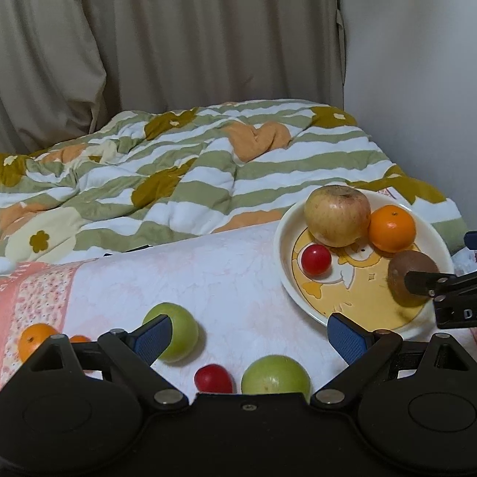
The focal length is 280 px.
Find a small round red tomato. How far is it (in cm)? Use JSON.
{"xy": [316, 259], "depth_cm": 26.4}
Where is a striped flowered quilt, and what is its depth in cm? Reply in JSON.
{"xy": [150, 179], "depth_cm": 71.0}
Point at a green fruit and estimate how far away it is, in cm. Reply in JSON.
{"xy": [275, 373], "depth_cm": 18.0}
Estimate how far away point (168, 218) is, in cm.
57.5
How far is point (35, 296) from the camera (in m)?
0.289
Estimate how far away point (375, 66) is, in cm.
81.1
